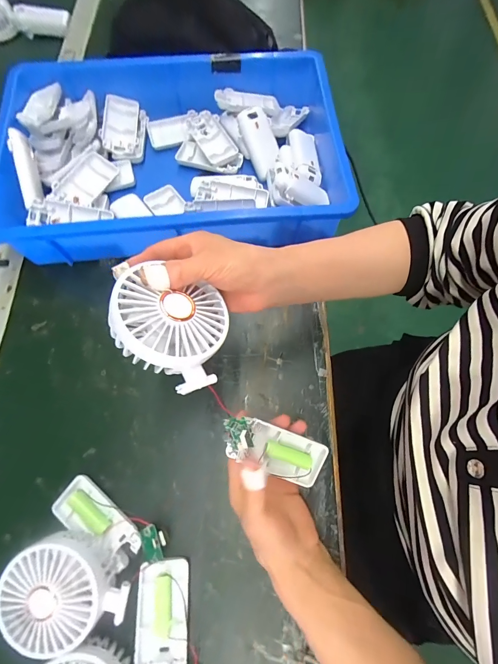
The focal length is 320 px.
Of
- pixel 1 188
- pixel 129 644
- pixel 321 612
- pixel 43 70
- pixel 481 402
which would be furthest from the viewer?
pixel 43 70

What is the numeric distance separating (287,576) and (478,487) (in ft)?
0.525

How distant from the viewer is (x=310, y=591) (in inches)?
9.55

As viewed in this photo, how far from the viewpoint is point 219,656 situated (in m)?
0.283

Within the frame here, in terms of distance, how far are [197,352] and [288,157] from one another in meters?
0.353

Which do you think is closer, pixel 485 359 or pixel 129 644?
pixel 485 359

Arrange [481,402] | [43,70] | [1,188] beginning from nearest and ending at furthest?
[481,402] → [1,188] → [43,70]

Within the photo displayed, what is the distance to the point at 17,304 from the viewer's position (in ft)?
1.411

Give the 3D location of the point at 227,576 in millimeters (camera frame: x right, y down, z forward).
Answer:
(-20, 241, 303)

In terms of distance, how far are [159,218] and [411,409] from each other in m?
0.329

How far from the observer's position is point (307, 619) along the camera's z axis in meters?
0.237

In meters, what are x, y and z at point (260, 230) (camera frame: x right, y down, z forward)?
(0.017, -0.124, 0.398)

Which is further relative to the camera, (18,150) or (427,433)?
(18,150)

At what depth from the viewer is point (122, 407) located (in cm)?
37.0

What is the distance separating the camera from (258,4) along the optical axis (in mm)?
1047

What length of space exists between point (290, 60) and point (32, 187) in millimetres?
395

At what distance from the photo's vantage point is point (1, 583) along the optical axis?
274 millimetres

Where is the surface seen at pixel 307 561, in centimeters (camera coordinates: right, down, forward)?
(5.0, 19.2, 25.3)

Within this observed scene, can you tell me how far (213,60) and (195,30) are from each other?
152mm

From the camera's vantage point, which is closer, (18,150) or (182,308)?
(182,308)

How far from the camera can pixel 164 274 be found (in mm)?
240

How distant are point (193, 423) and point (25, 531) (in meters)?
0.192

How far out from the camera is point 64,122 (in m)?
0.452
